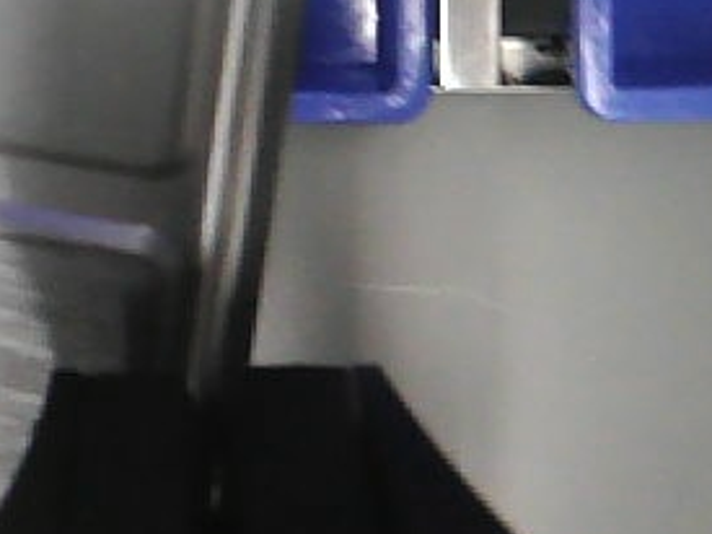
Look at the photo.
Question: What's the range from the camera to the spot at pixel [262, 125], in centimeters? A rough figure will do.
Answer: Estimated at 12 centimeters.

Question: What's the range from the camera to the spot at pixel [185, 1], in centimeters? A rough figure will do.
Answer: Estimated at 12 centimeters.

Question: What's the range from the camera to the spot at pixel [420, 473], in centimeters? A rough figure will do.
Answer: Estimated at 9 centimeters.

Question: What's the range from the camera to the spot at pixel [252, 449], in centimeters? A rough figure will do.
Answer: Estimated at 10 centimeters.

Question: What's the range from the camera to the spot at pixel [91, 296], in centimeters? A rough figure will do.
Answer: Estimated at 13 centimeters.

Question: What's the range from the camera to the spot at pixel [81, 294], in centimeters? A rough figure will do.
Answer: Estimated at 13 centimeters.

